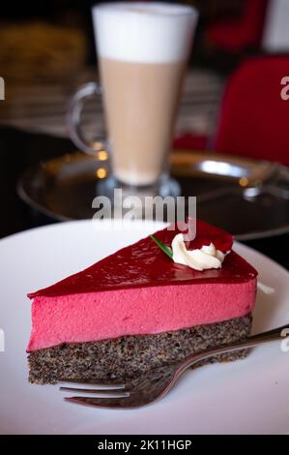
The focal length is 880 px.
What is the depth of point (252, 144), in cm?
82.2
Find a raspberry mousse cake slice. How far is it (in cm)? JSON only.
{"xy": [143, 309], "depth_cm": 44.1}
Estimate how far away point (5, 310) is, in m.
0.443
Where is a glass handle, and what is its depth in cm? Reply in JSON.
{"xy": [76, 116], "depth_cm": 66.0}
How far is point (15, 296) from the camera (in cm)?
45.2
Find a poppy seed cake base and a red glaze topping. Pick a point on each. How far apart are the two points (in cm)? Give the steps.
Poppy seed cake base: at (134, 352), depth ≈ 44.8 cm
Red glaze topping: at (156, 266), depth ≈ 44.3 cm
Gap across the image ≈ 4.5 cm
Depth gap = 44.8 − 44.3 = 0.5 cm
Straight-line distance = √(gap across the image² + depth gap²) = √(4.5² + 0.5²) = 4.5 cm
